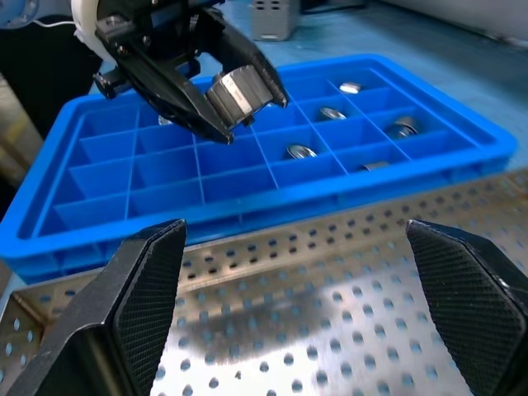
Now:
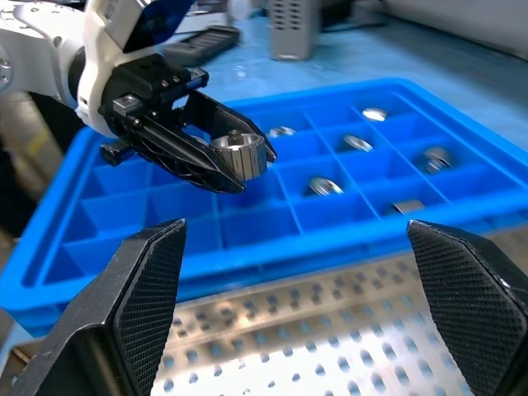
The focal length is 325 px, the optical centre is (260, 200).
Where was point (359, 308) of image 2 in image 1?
[332, 258]
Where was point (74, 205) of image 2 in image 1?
[62, 172]
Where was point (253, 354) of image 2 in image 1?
[237, 300]
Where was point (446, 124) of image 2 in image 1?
[415, 95]
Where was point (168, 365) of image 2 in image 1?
hidden
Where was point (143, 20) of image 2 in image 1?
out of view
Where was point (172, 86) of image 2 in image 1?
moved
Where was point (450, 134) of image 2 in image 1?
[418, 104]
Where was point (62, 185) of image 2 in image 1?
[49, 152]
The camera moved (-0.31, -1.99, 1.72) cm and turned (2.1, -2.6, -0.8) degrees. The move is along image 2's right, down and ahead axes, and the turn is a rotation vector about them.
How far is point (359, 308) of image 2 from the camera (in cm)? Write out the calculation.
In image 1: (332, 258)
Lens distortion: small
Without the rotation = (332, 258) rotated by (-2.1, 2.6, 0.8) degrees = (347, 272)
Disparity in y = 272 - 308 = -36 px
Pixels from centre = 272 - 200 = 72 px
Depth = (focal length * move down - pixels from centre * move ahead) / disparity = (325 * (-1.99) - 72 * 1.72) / (-36) = (-646.75 - 123.84) / (-36) = -770.59 / (-36) = 21.4 cm
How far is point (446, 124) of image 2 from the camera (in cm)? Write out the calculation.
In image 1: (415, 95)
Lens distortion: small
Without the rotation = (415, 95) rotated by (-2.1, 2.6, 0.8) degrees = (433, 108)
Disparity in y = 108 - 124 = -16 px
Pixels from centre = 108 - 200 = -92 px
Depth = (focal length * move down - pixels from centre * move ahead) / disparity = (325 * (-1.99) - (-92) * 1.72) / (-16) = (-646.75 - (-158.24)) / (-16) = -488.51 / (-16) = 30.5 cm
